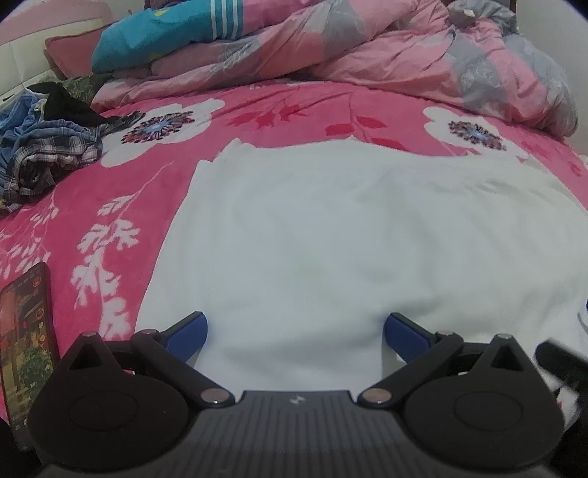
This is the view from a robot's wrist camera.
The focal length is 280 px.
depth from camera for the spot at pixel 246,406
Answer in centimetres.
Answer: In camera coordinates, the spot at pixel 246,406 has a depth of 5.8cm.
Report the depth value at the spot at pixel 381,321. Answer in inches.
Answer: The z-distance from the camera to the spot at pixel 381,321 is 5.3in.
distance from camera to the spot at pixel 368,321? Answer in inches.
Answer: The camera sees the spot at pixel 368,321 at a depth of 5.3in.
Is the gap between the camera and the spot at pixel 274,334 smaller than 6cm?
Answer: No
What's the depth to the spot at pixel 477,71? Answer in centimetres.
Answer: The range from the camera to the spot at pixel 477,71 is 43.9cm.
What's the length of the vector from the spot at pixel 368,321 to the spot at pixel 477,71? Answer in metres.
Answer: Straight-line distance, the spot at pixel 368,321 to the spot at pixel 477,71: 0.685m.
